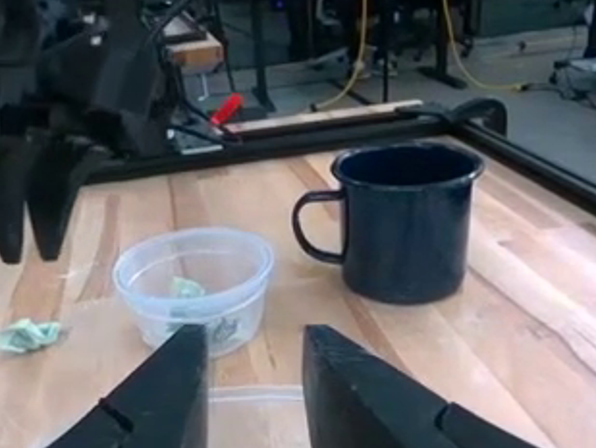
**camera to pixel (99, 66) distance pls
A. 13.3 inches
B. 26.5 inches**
A

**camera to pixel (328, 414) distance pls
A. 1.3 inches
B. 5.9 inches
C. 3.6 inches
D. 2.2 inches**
C

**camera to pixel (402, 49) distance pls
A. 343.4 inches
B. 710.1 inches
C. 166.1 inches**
C

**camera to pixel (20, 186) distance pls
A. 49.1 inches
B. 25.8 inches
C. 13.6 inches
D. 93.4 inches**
C

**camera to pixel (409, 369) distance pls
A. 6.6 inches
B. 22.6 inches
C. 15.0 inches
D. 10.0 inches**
C

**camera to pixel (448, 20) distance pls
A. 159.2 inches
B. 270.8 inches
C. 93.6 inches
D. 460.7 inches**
A

